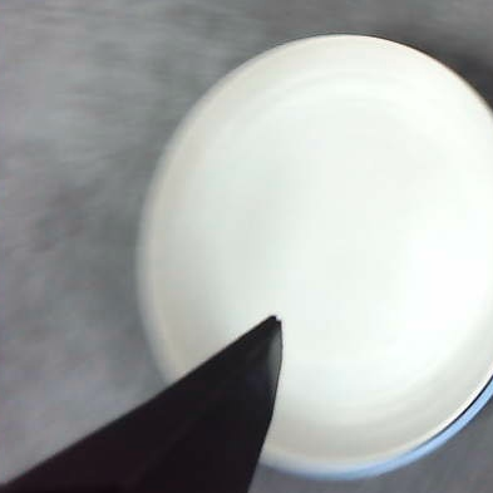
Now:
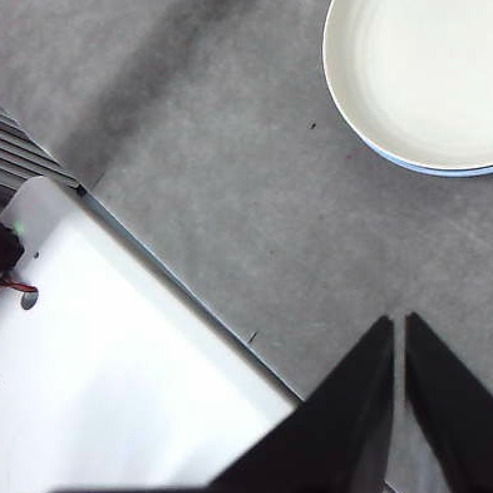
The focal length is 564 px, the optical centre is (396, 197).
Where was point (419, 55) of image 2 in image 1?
[281, 276]
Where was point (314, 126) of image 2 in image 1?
hidden
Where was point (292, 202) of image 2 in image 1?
out of view
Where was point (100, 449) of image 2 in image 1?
out of view
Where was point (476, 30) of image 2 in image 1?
[342, 231]
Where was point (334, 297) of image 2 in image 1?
out of view
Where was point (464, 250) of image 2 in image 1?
out of view
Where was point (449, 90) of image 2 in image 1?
[328, 323]
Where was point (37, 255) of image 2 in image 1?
out of view
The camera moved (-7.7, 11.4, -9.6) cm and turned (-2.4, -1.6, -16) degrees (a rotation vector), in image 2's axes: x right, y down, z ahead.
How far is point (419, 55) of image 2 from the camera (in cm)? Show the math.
Match in image 1: (281, 276)
Lens distortion: small
Without the rotation = (281, 276) rotated by (2.4, 1.6, 16) degrees = (284, 220)
Disparity in y = 220 − 55 = 165 px
Pixels from centre = 220 − 197 = 23 px
Depth = (focal length × move down − pixels from centre × move ahead) / disparity = (564 × 11.4 − 23 × (-9.6)) / 165 = (6429.6 − (-220.8)) / 165 = 6650.4 / 165 = 40.3 cm
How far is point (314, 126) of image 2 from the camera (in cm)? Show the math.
Match in image 1: hidden, so can't triangulate
Estimated depth ≈ 42.7 cm
